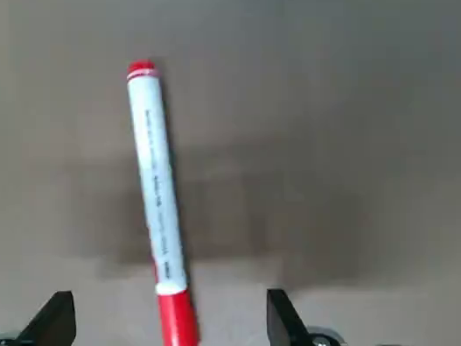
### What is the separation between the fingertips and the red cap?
1 cm.

